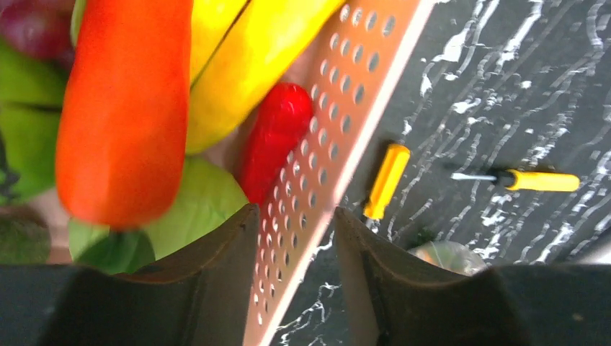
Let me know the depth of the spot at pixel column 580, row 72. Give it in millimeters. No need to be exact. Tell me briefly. About 249 mm.
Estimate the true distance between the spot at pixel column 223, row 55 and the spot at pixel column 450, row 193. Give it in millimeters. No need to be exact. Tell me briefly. Close to 238 mm.
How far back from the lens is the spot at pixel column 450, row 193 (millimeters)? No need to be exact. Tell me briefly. Its depth is about 290 mm.
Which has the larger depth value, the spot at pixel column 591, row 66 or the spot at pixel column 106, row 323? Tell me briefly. The spot at pixel column 591, row 66 is the farther one.
